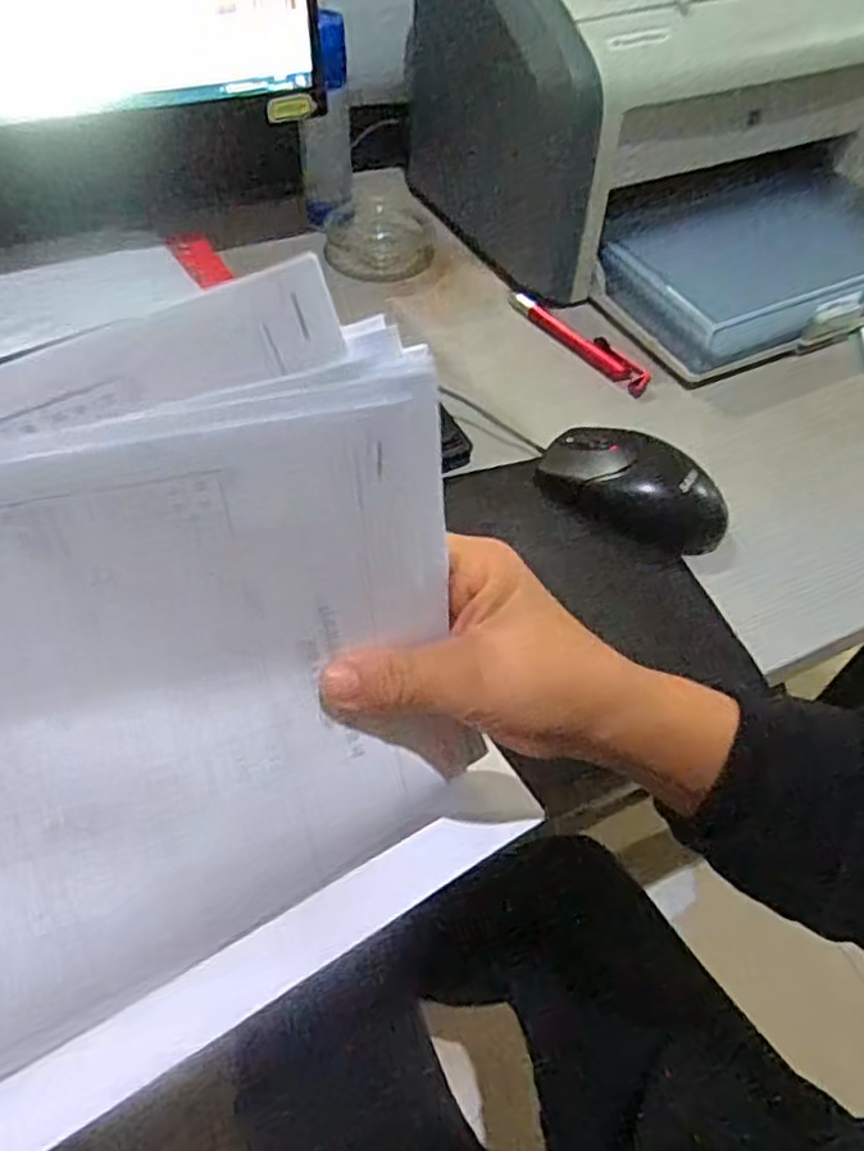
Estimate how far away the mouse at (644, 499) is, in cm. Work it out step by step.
Edge pixels: (552, 442), (728, 528)
True span parallel to the image plane ≈ 11.1 cm
Span in the image = √((728 - 552)² + (528 - 442)²) = 196 px
Focal length ≈ 780 px
Depth = focal length × true span / span in the image = 780 × 11.1 / 196 = 44.2 cm
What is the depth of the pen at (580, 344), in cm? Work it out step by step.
Edge pixels: (510, 290), (646, 390)
True span parallel to the image plane ≈ 12.1 cm
Span in the image = √((646 - 510)² + (390 - 290)²) = 169 px
Depth = focal length × true span / span in the image = 780 × 12.1 / 169 = 55.8 cm
